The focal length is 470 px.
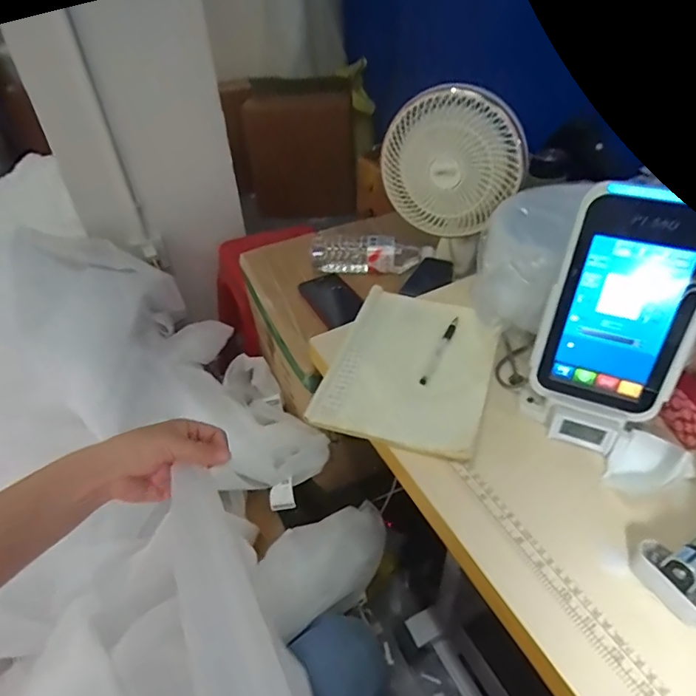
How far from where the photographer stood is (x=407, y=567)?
1.13m

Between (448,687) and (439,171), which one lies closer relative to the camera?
(439,171)

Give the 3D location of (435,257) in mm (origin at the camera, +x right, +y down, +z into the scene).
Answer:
(163, -169, 884)

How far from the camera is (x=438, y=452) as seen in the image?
500 mm

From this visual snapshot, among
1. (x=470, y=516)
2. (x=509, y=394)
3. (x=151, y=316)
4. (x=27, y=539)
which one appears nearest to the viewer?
(x=27, y=539)

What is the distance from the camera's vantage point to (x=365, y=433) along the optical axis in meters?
0.53

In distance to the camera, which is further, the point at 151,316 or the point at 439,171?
the point at 151,316

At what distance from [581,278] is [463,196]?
315 mm

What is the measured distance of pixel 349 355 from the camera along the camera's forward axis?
0.62 metres

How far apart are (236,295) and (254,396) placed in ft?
1.47

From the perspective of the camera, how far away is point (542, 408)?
0.54 m

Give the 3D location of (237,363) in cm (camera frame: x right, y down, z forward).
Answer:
(-24.0, 3.4, 102.9)

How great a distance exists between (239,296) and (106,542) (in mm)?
820

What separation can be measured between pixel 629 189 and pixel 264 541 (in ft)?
2.54

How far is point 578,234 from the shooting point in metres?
0.46

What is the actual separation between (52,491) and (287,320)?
0.45 meters

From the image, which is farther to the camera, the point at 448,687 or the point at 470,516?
the point at 448,687

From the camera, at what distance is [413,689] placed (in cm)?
96.9

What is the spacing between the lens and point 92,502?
0.43m

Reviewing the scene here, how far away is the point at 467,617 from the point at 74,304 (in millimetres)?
991

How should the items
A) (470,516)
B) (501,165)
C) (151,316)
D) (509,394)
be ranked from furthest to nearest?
1. (151,316)
2. (501,165)
3. (509,394)
4. (470,516)

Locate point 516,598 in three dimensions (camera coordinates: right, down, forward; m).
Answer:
(0.146, 0.218, 0.412)

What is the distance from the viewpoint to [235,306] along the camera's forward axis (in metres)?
1.41
